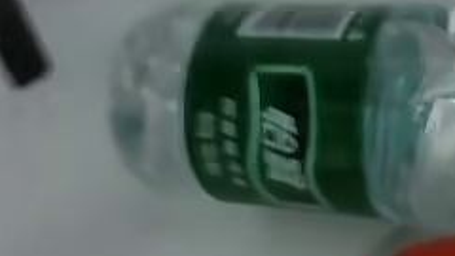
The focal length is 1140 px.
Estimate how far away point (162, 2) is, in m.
0.399
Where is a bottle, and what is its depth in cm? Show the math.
Pixel: (435, 116)
Edges: (439, 230), (449, 6)
Apparent span = √((449 - 439)² + (230 - 6)²) = 224 px
True span ≈ 5.8 cm
Distance = focal length · true span / apparent span = 1140 · 5.8 / 224 = 29.5 cm
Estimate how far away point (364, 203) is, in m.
0.297
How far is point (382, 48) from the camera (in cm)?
28.5
